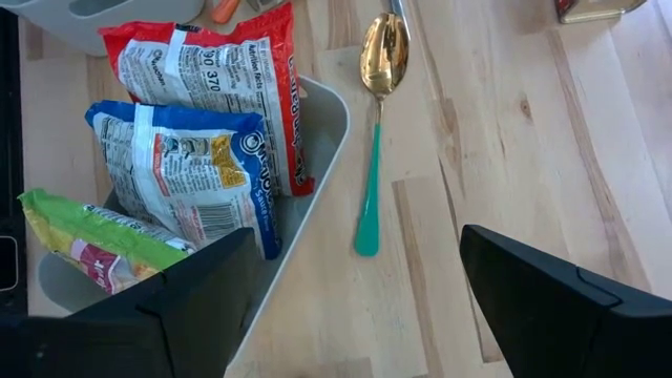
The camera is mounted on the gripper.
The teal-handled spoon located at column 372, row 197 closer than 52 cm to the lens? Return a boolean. true
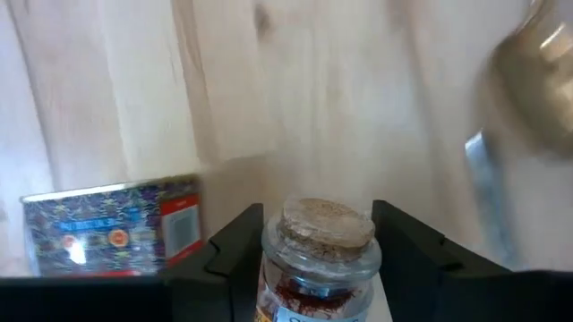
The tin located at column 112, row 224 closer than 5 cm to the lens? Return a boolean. false
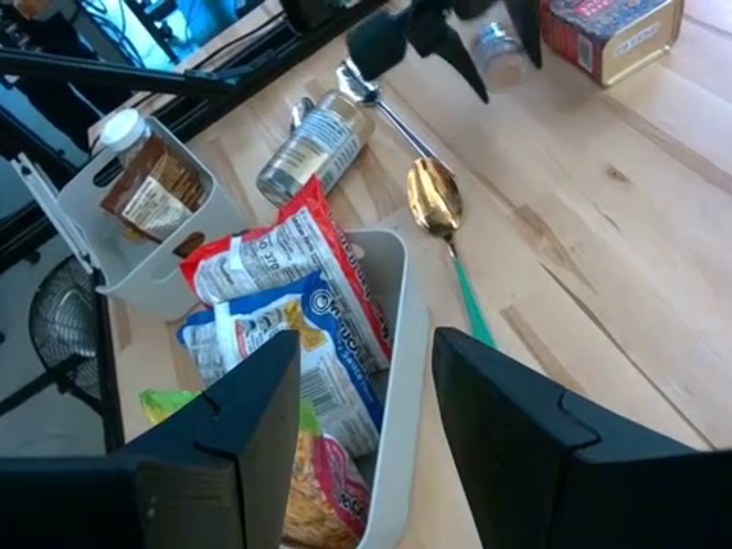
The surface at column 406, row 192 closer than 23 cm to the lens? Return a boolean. false
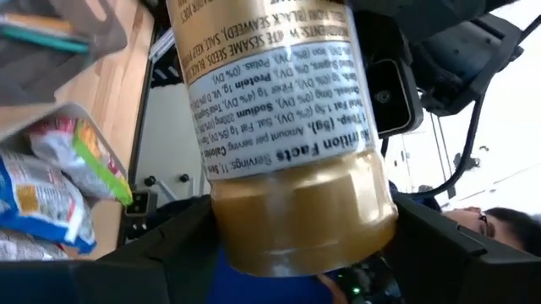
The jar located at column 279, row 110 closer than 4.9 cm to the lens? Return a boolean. false
